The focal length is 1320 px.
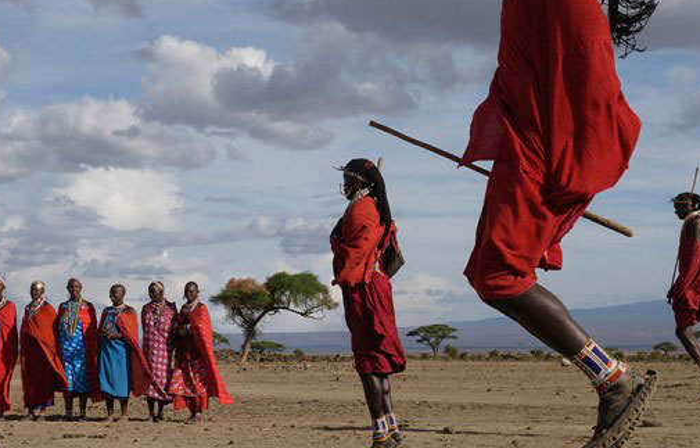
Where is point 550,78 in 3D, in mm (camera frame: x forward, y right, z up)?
(4788, 714, 517)

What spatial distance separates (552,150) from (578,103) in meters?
0.19

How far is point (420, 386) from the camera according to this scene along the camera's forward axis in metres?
25.9

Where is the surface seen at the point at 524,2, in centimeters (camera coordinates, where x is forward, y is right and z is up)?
(492, 64, 81)

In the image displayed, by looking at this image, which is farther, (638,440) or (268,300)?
(268,300)

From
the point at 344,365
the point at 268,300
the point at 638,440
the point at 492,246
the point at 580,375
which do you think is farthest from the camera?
the point at 268,300

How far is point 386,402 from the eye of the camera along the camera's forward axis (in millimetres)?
9772

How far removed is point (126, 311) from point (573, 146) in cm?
1403

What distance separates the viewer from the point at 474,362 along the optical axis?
35987 millimetres

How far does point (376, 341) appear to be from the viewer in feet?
32.3

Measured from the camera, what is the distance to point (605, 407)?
4.62m

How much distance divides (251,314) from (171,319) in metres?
35.6

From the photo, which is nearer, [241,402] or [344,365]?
[241,402]

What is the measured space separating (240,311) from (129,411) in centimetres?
3280

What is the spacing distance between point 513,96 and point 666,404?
13.9m

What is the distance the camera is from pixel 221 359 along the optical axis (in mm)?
39755

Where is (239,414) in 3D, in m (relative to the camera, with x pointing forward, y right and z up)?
(18.62, -1.57, -2.69)

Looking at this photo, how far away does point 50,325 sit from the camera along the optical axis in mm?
18346

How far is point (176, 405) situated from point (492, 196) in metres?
13.7

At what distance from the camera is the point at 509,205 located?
15.4ft

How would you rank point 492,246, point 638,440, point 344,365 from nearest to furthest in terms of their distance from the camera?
point 492,246
point 638,440
point 344,365

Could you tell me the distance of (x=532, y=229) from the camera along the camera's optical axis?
4.71 m

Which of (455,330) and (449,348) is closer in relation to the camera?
(449,348)
